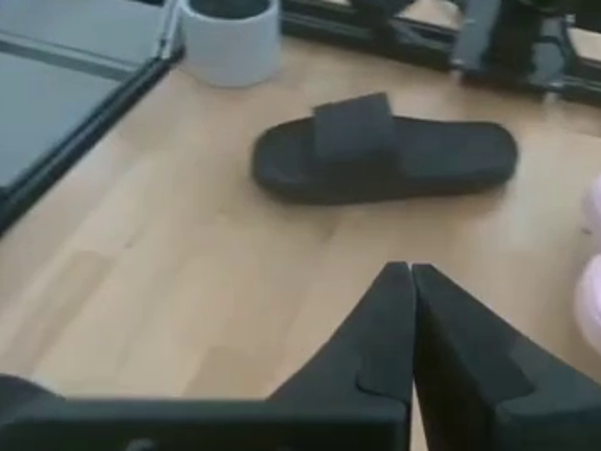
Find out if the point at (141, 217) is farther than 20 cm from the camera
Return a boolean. true
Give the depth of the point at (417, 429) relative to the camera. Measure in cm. 33.4 cm
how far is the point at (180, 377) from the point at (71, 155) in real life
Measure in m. 0.245 m
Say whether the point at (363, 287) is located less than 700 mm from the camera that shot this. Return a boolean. true
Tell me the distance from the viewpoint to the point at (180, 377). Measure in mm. 364 mm
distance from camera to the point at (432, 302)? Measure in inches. 3.5 in
